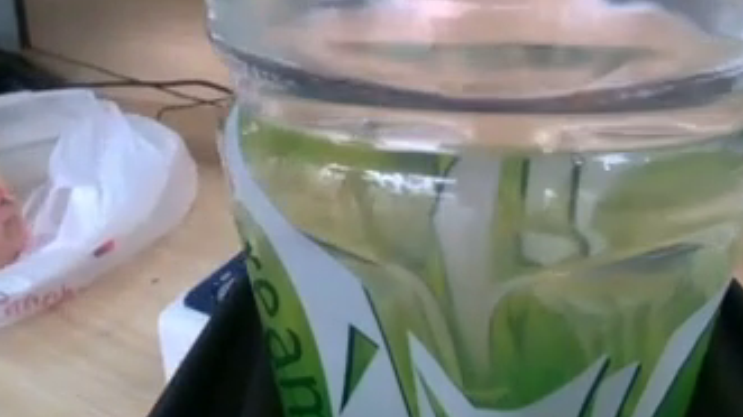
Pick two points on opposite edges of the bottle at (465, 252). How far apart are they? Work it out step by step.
Actual size ≈ 5.5 cm
Edges: (248, 252), (735, 252)
Apparent size = 735 − 248 = 487 px
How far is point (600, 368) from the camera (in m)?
0.079
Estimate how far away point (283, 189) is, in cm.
7.5
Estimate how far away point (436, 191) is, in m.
0.070
